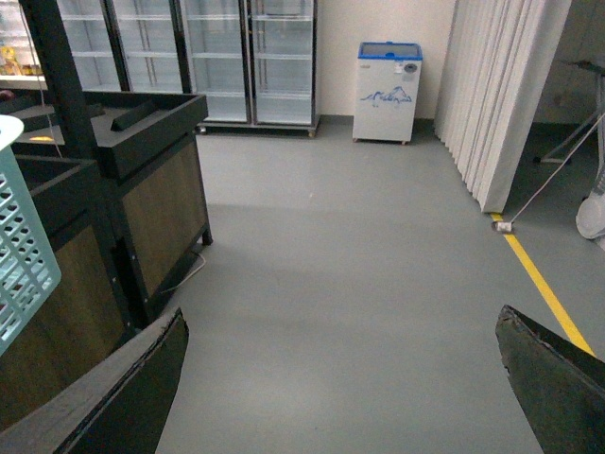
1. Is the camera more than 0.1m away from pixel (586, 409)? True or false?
False.
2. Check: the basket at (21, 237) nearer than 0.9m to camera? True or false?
True.
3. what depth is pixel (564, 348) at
0.079m.
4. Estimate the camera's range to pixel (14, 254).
0.408m.
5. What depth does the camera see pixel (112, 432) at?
0.068m.
